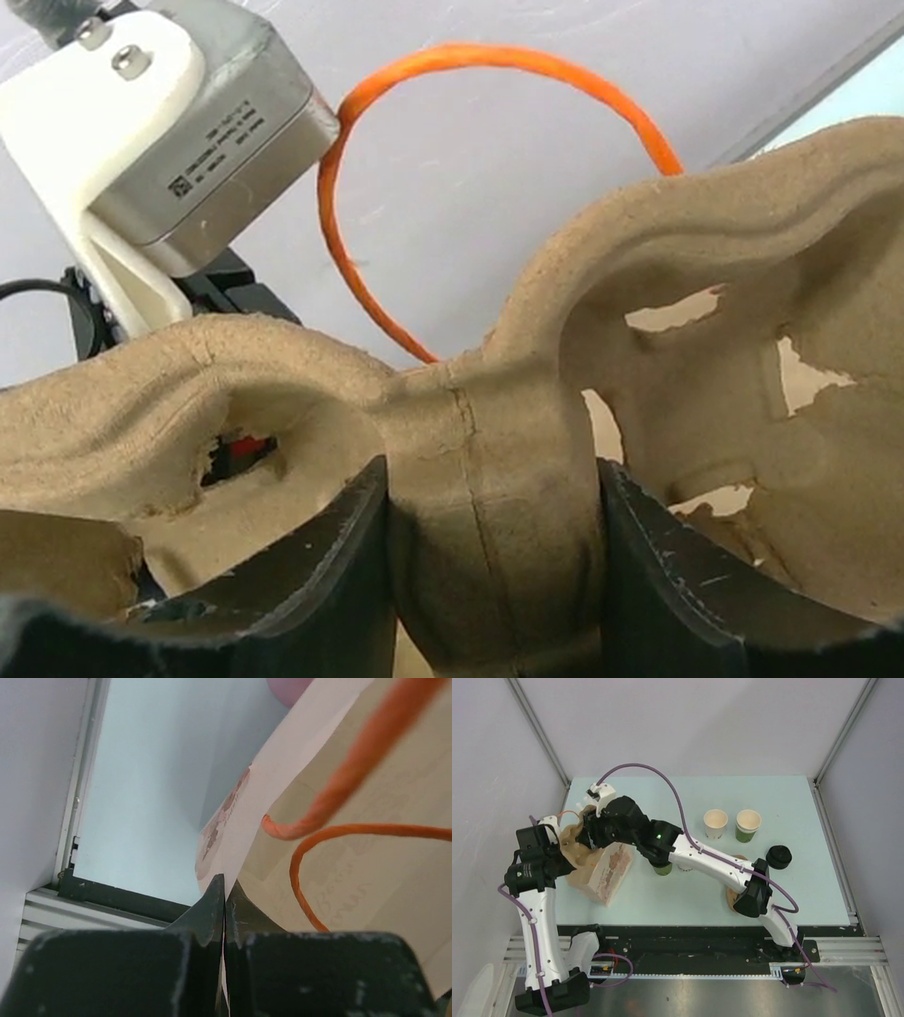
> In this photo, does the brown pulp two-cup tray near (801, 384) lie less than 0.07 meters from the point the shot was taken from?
No
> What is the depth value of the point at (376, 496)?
Approximately 0.114 meters
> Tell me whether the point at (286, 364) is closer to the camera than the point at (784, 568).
Yes
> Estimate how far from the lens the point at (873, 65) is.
Approximately 0.497 meters
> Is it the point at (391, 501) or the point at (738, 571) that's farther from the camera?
The point at (391, 501)
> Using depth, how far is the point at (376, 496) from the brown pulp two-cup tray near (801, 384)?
Approximately 0.089 meters
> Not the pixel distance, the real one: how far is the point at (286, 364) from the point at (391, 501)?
Approximately 0.026 meters
